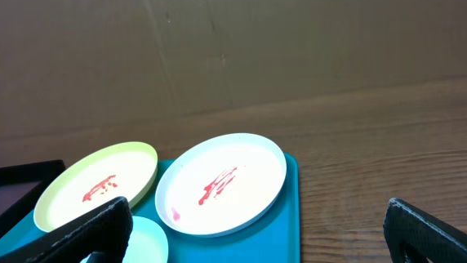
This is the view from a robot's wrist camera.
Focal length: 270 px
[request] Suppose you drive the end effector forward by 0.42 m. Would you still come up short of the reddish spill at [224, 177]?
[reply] no
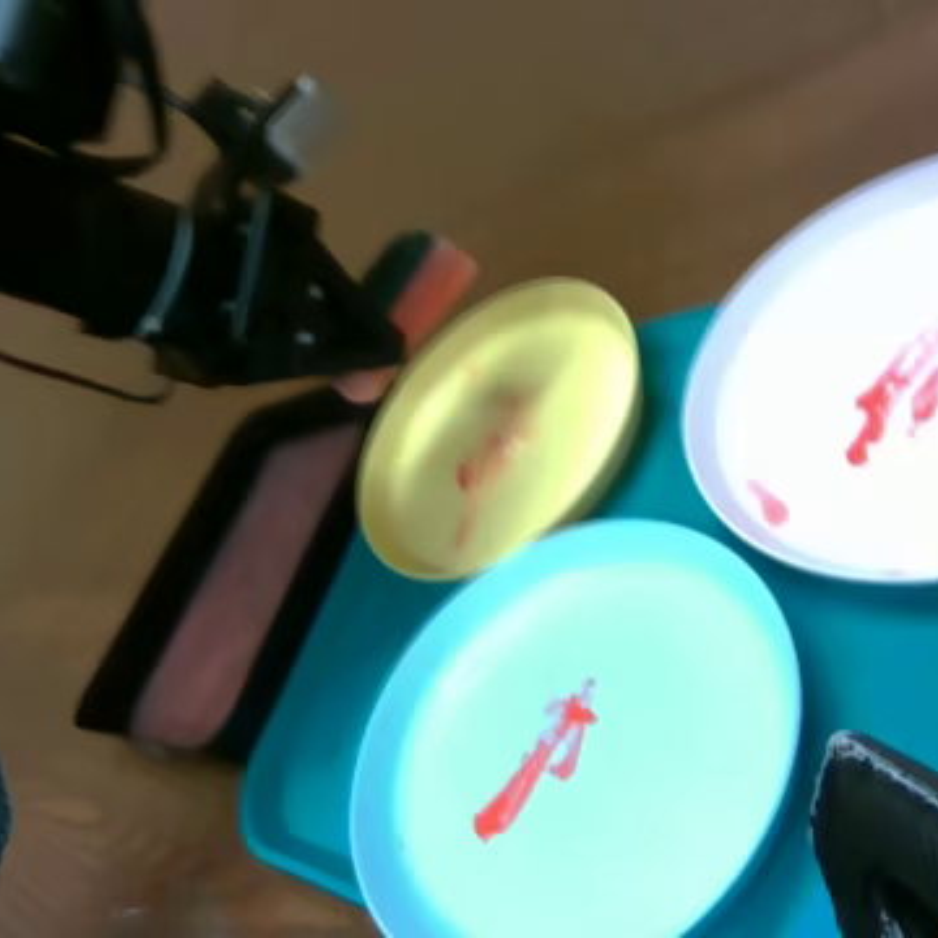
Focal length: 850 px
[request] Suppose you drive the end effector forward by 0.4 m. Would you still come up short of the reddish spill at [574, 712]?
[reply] no
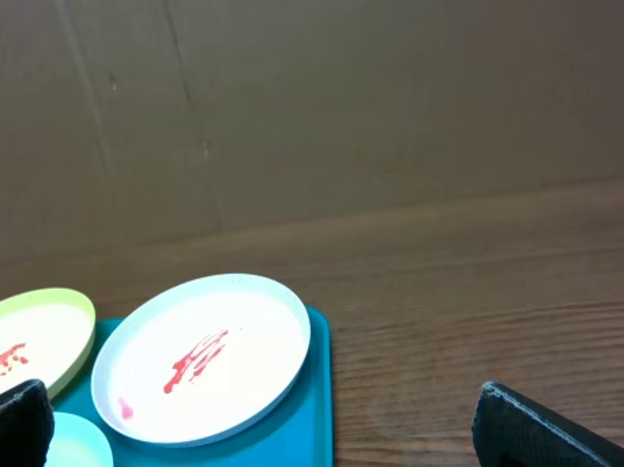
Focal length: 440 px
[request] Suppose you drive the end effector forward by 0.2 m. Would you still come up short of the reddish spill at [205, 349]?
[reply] yes
